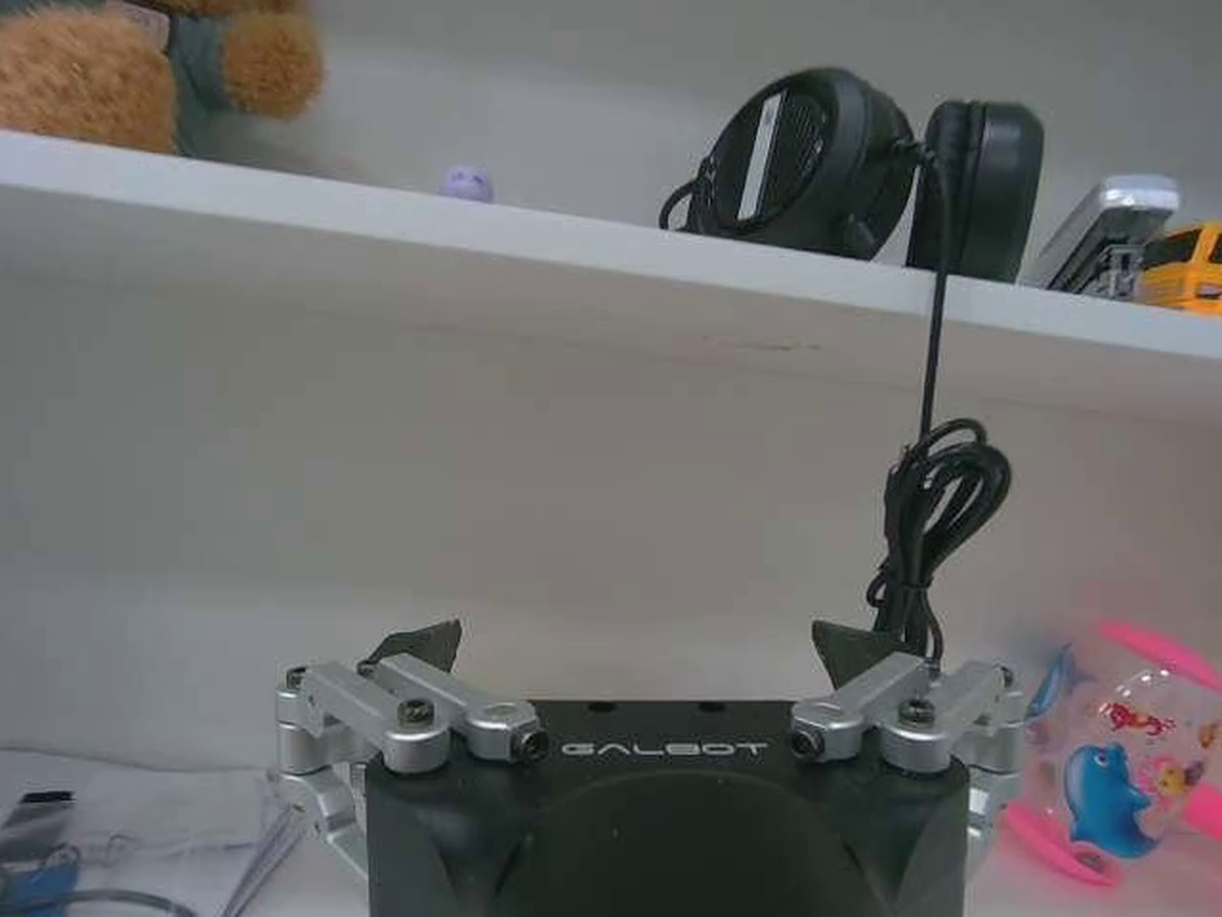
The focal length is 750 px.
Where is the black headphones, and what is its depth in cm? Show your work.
Position in the image: (812, 163)
Edge pixels: (717, 143), (1036, 193)
Apparent size = √((1036 - 717)² + (193 - 143)²) = 323 px
True size ≈ 14.4 cm
Distance from the camera = focal length × true size / apparent size = 750 × 14.4 / 323 = 33.4 cm
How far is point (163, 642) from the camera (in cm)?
48.6
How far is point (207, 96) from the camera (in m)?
0.408
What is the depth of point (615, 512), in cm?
52.2
